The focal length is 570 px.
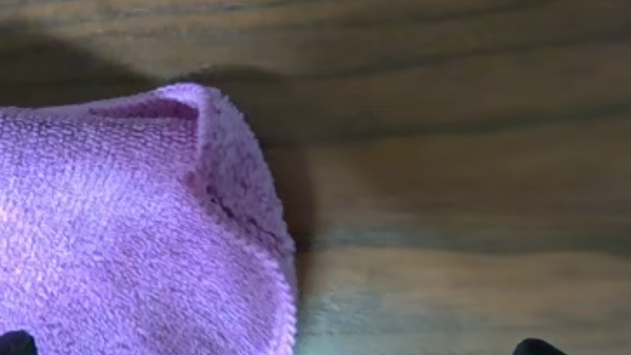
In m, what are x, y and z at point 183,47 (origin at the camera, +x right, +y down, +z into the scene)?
(-0.035, -0.034, 0.145)

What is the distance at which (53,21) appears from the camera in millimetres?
148

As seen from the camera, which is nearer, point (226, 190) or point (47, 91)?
point (226, 190)

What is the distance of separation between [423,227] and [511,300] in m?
0.027

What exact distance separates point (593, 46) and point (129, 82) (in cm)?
11.4

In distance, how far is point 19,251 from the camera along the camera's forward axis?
13.8 centimetres

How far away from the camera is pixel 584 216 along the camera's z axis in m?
0.137

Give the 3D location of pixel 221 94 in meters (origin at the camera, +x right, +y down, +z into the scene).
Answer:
(-0.023, -0.020, 0.136)

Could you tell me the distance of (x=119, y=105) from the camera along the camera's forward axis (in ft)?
0.458

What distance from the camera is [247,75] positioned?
0.471ft

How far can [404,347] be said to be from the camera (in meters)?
0.142

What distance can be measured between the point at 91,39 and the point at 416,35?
0.279ft

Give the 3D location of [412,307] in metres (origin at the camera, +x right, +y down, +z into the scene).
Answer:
(0.024, 0.032, 0.141)

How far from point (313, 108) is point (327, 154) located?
1.2 centimetres

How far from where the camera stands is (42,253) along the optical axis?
13.9 cm

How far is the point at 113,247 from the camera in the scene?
0.458 ft

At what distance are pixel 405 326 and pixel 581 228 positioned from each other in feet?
0.155

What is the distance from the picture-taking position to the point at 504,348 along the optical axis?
0.139m

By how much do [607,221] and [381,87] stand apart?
0.061 m
